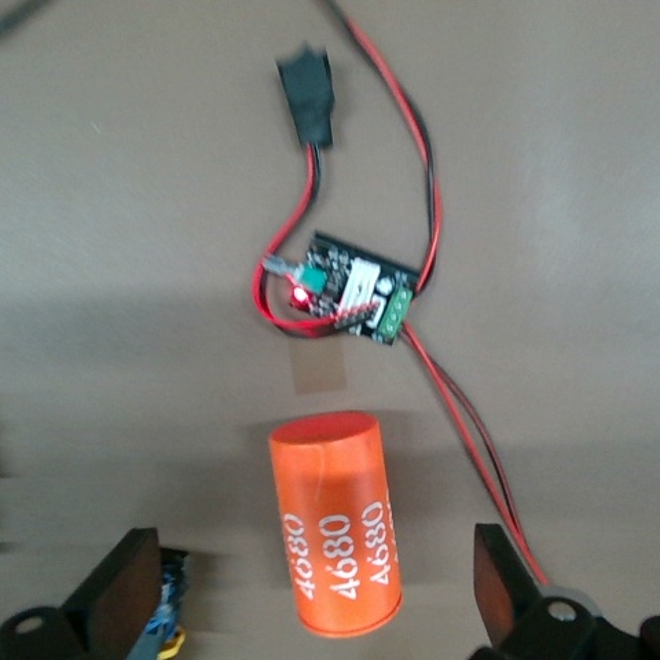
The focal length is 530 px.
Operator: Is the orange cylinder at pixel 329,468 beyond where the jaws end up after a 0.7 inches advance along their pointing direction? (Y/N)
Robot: Y.
